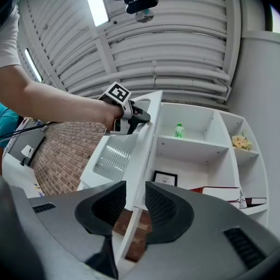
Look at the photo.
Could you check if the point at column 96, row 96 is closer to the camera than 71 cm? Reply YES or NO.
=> NO
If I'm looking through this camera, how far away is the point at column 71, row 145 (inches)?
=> It's 36.4 in away.
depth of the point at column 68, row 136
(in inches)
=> Depth: 42.0 in.
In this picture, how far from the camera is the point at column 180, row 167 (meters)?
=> About 0.512 m.
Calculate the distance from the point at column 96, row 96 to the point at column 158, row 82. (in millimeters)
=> That's roughly 1196 mm.
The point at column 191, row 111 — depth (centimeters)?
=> Roughly 54.3 cm.
